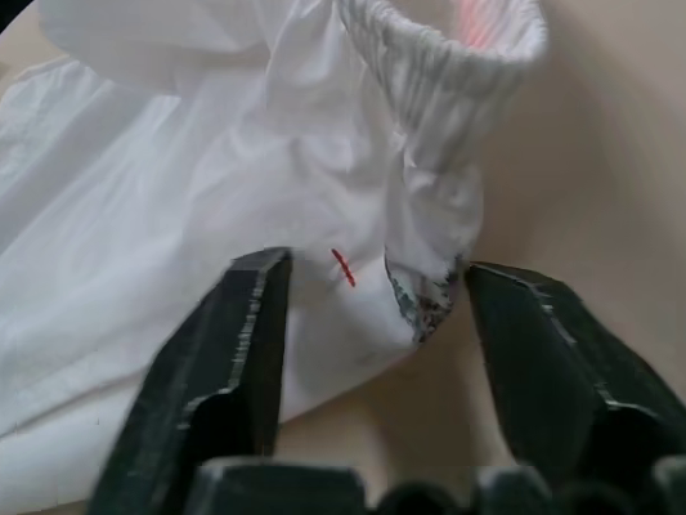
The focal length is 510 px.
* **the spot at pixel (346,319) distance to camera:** 11 cm
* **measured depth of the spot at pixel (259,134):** 16 cm
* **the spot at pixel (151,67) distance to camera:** 21 cm
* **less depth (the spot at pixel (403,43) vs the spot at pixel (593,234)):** the spot at pixel (403,43)
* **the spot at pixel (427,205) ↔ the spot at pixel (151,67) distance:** 17 cm
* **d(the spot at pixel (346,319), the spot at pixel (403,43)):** 6 cm
